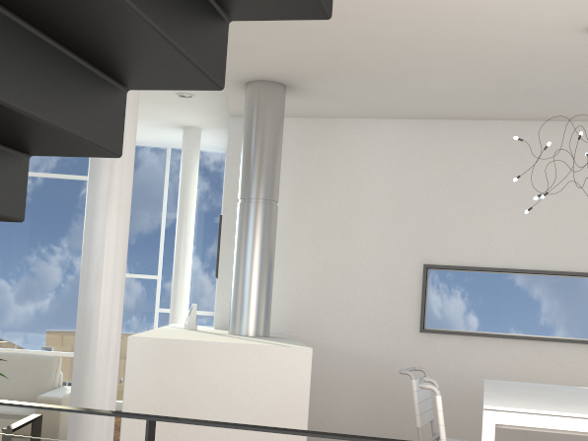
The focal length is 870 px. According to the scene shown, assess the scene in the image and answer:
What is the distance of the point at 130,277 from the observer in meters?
7.91

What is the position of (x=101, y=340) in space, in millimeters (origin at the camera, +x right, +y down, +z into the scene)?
(-621, 387, 2787)

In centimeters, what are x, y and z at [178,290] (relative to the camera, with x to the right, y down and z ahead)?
(-92, 55, 687)

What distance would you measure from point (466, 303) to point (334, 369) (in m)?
0.88

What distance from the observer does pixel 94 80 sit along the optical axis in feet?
6.39

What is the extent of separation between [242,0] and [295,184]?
3536mm

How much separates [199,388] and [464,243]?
89.7 inches

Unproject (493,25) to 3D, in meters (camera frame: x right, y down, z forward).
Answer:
(0.81, -0.79, 3.61)

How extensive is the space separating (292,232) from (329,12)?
137 inches

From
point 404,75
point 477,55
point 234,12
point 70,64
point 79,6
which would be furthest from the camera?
point 404,75

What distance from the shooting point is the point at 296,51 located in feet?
13.6

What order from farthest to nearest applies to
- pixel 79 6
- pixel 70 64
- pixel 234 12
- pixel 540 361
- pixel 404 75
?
pixel 540 361
pixel 404 75
pixel 234 12
pixel 70 64
pixel 79 6

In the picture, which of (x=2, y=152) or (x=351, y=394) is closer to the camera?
(x=2, y=152)

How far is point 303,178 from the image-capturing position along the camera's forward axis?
546 centimetres

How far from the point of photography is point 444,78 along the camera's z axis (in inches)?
175

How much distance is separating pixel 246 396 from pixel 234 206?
7.21 feet

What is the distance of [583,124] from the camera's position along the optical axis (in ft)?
16.9

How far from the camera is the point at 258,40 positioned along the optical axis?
4.01 meters

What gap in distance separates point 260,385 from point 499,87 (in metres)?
2.06

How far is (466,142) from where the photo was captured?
5276 mm

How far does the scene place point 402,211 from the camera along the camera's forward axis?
5.31m

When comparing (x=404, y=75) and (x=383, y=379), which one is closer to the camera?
(x=404, y=75)

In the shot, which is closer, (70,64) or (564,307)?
(70,64)
